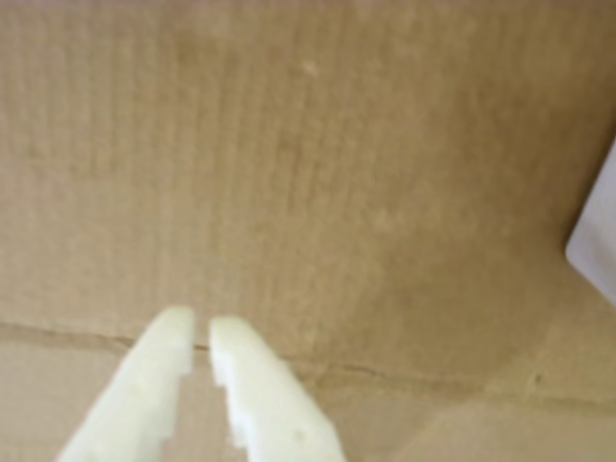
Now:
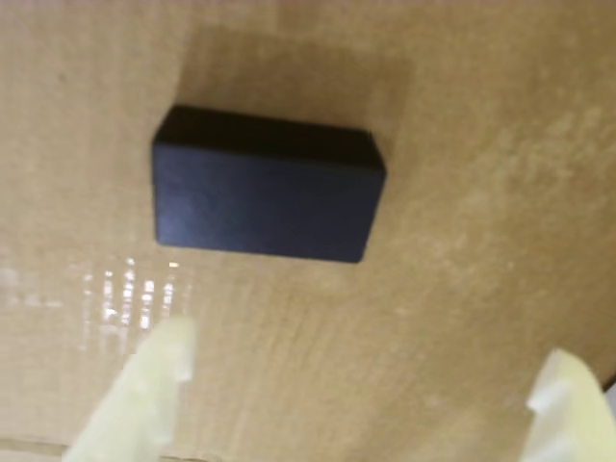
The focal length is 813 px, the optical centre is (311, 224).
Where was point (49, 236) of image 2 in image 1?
out of view
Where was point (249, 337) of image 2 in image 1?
[149, 125]
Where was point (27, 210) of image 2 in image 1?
out of view
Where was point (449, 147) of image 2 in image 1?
out of view
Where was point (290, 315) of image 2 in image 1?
[187, 85]
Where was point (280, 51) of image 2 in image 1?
out of view
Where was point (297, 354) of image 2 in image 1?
[209, 149]
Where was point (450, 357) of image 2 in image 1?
[388, 144]
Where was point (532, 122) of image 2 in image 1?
out of view
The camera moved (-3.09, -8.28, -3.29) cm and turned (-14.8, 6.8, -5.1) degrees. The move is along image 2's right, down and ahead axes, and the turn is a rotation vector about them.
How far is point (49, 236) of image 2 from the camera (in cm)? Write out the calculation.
Same point in image 1: out of view, so can't triangulate
Depth ≈ 14.9 cm
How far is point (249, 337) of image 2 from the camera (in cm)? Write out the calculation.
Same point in image 1: (149, 125)
Lens distortion: small
With the camera's turn undone = (149, 125) rotated by (14.8, -6.8, 5.1) degrees = (50, -128)
Shift in y = -128 - 337 = -465 px
Pixels from centre = -128 - 224 = -352 px
Depth = (focal length * move down - pixels from centre * move ahead) / shift = (813 * (-8.28) - (-352) * (-3.29)) / (-465) = (-6731.64 - 1158.08) / (-465) = -7889.72 / (-465) = 17.0 cm
